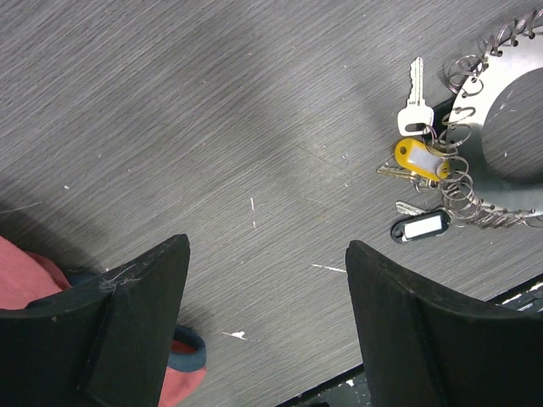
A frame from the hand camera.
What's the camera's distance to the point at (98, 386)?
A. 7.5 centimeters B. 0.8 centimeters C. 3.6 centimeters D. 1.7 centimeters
A. 7.5 centimeters
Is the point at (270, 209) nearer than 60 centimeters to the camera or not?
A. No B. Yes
B. Yes
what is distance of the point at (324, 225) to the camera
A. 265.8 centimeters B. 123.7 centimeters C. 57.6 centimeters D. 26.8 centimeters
D. 26.8 centimeters
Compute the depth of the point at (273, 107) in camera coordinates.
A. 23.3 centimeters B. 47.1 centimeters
A. 23.3 centimeters
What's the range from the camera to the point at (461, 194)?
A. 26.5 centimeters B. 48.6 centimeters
A. 26.5 centimeters
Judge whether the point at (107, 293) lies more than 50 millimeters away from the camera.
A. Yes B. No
A. Yes
